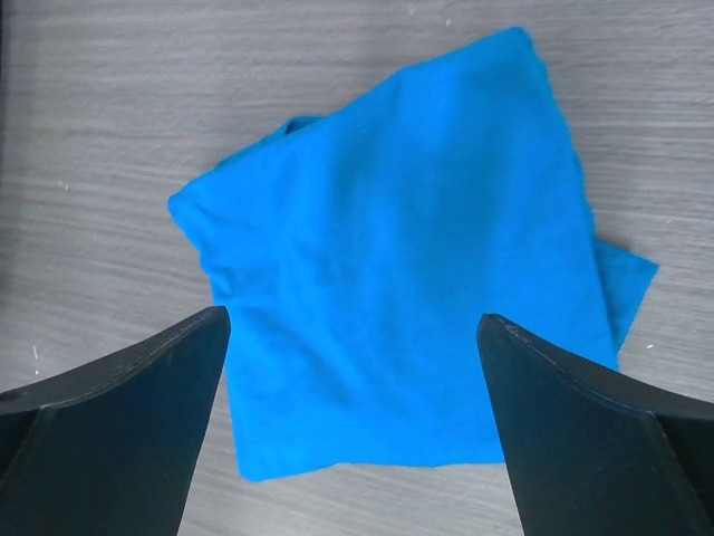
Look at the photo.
<question>Where along the depth axis is the point at (382, 461), counting from the camera? [cm] Roughly is fine. Digits only.</question>
<answer>24</answer>
<question>For the point at (357, 26) and the point at (295, 477), whose distance to the camera is larger?</question>
<answer>point at (295, 477)</answer>
<question>How far is the point at (320, 300) from me, looking through this camera? [cm] Roughly is fine. Digits only.</question>
<answer>24</answer>
